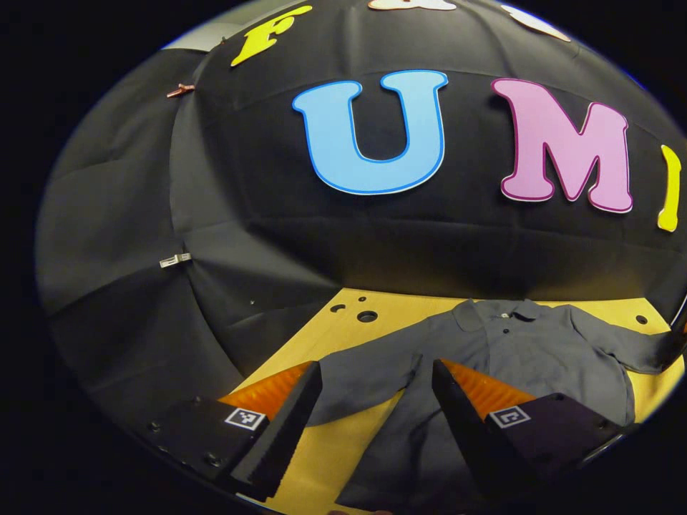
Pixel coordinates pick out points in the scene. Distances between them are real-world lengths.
Operator: From the spot at (454,273), how far is the spot at (484,396)?
Robot: Close to 18.1 inches.
Operator: State how much farther from the camera the spot at (454,273) is than the spot at (540,369).
Robot: It's 9.7 inches farther away.
Operator: How far away does the spot at (215,132) sit from the point where this was shot?
Robot: It's about 21.6 inches away.
